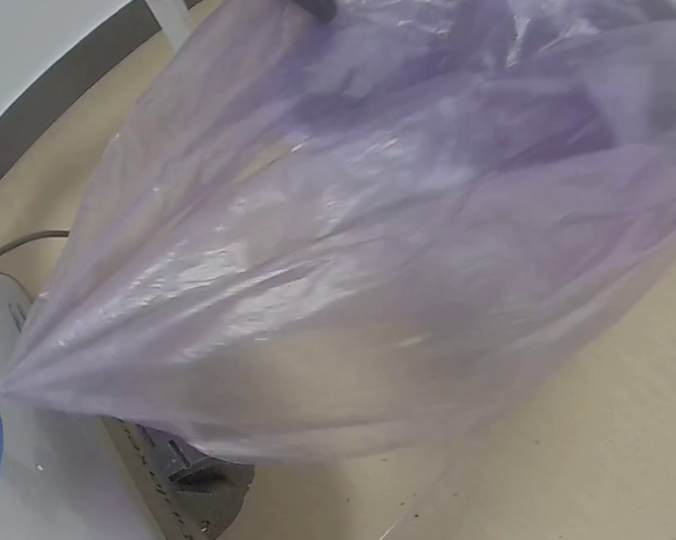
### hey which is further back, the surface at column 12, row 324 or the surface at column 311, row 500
The surface at column 311, row 500

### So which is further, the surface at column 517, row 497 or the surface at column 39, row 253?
The surface at column 39, row 253

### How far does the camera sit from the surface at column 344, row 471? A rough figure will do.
337 millimeters

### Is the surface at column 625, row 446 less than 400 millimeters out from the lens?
Yes

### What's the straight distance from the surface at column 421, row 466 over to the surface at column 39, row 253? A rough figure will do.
661 millimeters

